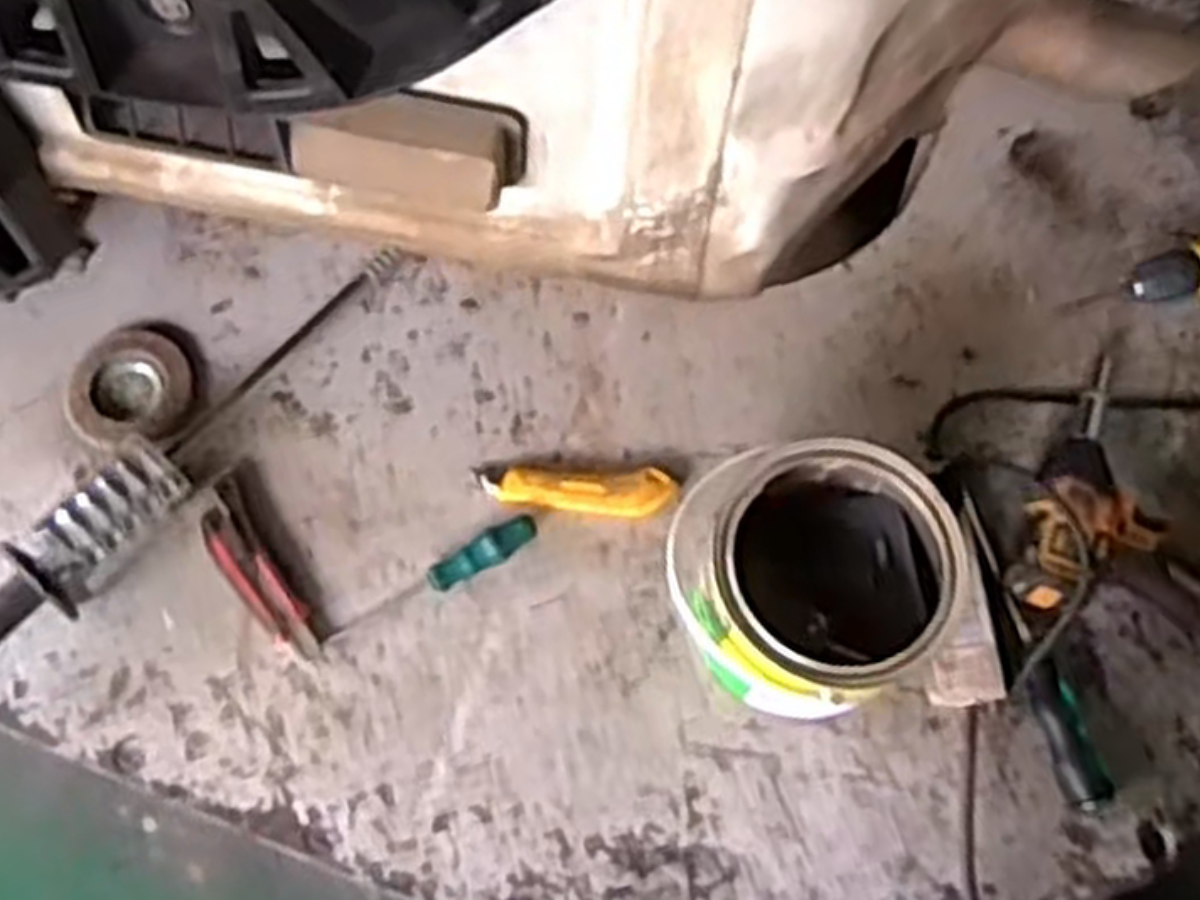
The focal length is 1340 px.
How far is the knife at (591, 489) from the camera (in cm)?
100.9
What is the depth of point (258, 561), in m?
0.98
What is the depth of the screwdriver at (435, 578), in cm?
97.7
